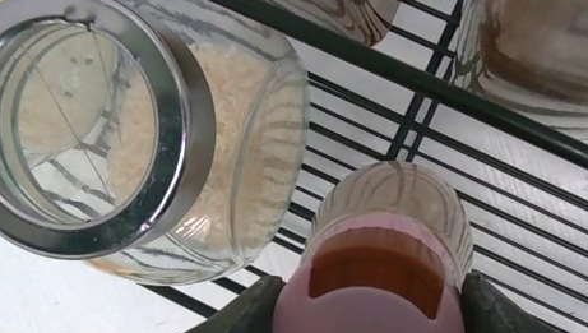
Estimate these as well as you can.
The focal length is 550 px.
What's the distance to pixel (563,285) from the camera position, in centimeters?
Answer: Estimated at 34.0 centimeters.
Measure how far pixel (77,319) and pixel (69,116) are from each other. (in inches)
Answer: That's roughly 13.0 inches.
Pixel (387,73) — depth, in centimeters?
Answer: Somewhere near 12.9 centimeters.
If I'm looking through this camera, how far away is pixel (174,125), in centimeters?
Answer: 14.3 centimeters from the camera.
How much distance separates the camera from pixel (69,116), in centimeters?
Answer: The camera is 16.1 centimeters from pixel (69,116).
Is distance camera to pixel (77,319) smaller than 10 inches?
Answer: No.
